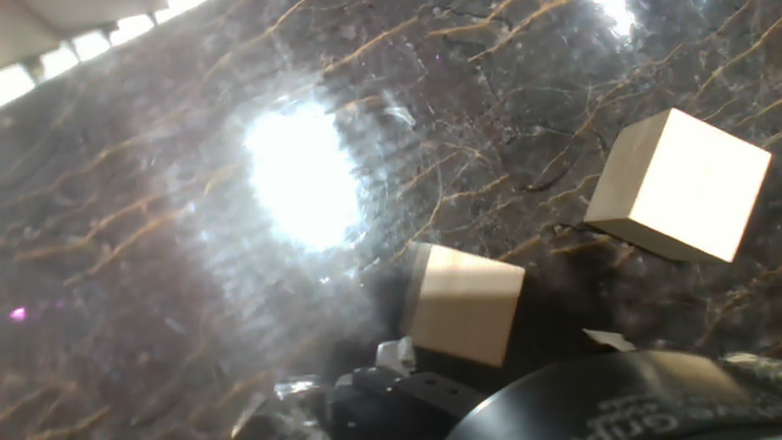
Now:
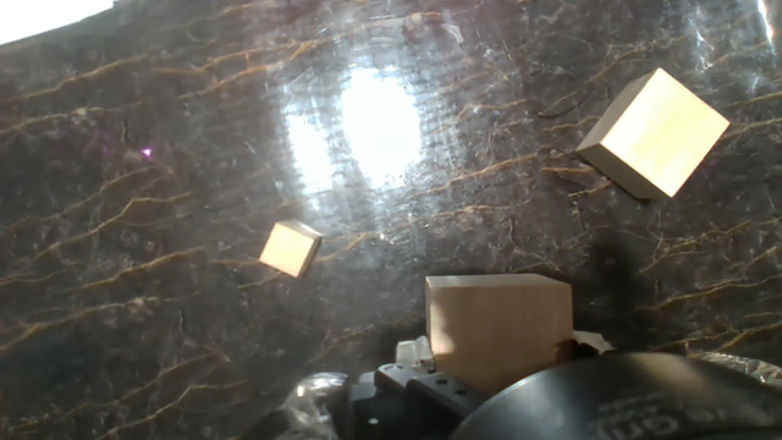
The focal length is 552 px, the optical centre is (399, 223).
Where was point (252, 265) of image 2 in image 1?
out of view
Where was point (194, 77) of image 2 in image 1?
[78, 252]
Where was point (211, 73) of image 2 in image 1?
[100, 241]
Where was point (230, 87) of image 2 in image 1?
[130, 252]
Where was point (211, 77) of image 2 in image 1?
[102, 246]
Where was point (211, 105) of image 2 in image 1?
[110, 282]
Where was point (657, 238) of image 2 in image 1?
[705, 300]
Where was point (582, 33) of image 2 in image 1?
[553, 80]
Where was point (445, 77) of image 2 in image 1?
[405, 171]
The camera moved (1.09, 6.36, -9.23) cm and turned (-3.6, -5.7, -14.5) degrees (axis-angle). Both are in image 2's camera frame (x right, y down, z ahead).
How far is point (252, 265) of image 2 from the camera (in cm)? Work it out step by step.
Match in image 1: out of view, so can't triangulate
Estimated depth ≈ 41.7 cm
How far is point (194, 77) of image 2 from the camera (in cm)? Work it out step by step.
Match in image 1: (78, 252)
Lens distortion: small
Without the rotation = (78, 252) rotated by (3.6, 5.7, 14.5) degrees = (153, 146)
Shift in y = 146 - 77 = 69 px
Pixels from centre = 146 - 223 = -77 px
Depth = (focal length * move down - pixels from centre * move ahead) / shift = (552 * 6.36 - (-77) * (-9.23)) / 69 = (3510.72 - 710.71) / 69 = 2800.01 / 69 = 40.6 cm
